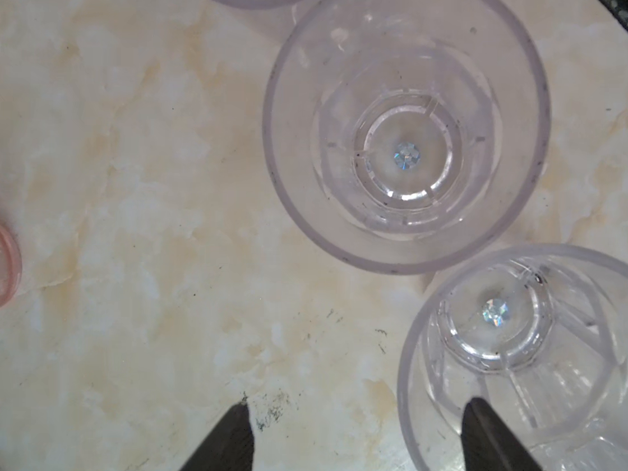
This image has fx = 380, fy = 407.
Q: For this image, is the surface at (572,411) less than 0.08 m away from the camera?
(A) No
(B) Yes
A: A
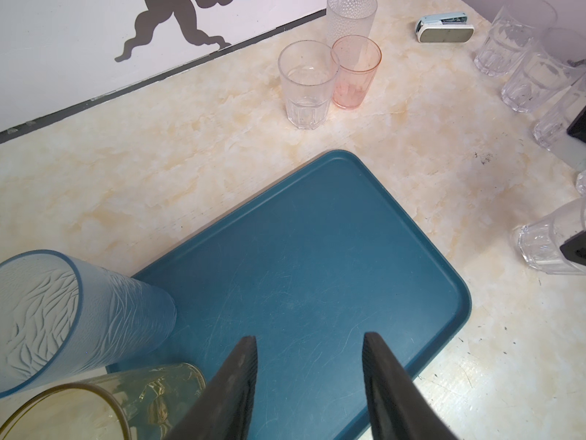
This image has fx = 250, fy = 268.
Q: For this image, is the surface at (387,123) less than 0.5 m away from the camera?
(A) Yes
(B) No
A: A
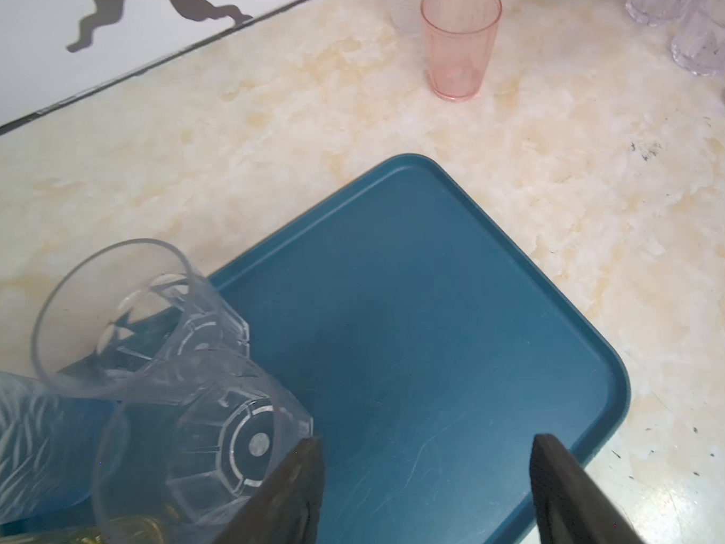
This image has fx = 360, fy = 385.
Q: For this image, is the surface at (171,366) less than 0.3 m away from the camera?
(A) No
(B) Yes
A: B
